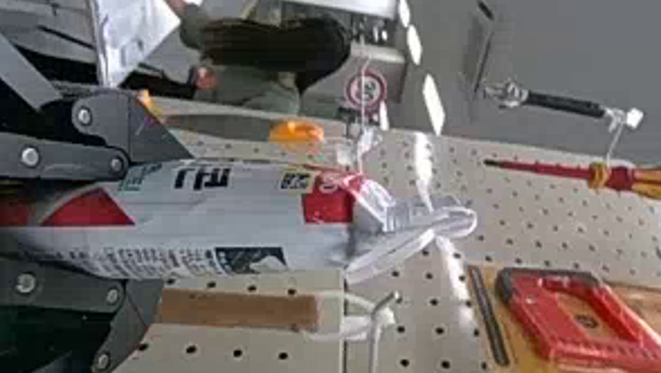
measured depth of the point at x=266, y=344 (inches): 13.0
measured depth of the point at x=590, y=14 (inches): 94.1
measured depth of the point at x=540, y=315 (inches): 10.6
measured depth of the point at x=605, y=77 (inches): 87.3
